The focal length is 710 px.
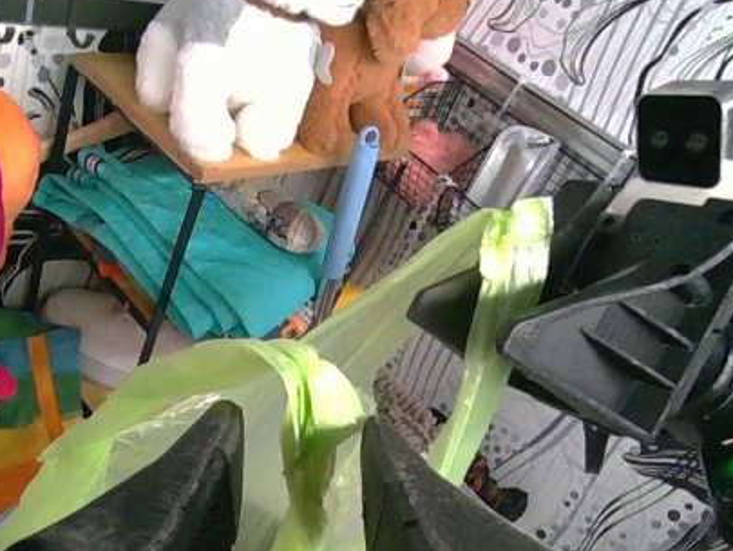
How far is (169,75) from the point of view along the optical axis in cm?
59.4

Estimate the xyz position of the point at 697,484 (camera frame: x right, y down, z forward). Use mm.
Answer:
(394, 250, 848)

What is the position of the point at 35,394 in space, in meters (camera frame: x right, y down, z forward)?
(-0.356, 0.126, 0.721)

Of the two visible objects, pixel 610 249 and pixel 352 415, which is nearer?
pixel 352 415

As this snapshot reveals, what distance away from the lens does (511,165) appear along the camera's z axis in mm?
778

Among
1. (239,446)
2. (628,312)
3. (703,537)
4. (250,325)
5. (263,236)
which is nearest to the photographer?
(239,446)

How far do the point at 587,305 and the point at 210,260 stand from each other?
483 millimetres

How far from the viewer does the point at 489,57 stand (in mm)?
928

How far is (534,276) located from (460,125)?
28.20 inches

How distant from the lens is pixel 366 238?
35.77 inches

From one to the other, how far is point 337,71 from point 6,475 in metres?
0.491

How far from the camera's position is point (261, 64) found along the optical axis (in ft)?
1.931

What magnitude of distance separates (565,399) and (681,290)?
5.8 cm

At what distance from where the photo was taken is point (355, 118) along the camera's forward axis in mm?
747

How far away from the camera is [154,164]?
29.91 inches

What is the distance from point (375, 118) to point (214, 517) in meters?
0.673

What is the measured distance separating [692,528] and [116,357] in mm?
718

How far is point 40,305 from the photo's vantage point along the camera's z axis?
0.837 meters

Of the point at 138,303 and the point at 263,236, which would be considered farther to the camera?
the point at 263,236

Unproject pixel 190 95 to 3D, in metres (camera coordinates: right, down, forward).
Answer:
(-0.143, -0.145, 0.576)

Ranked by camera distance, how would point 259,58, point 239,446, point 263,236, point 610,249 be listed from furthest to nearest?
point 263,236, point 259,58, point 610,249, point 239,446

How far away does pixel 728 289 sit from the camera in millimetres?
256
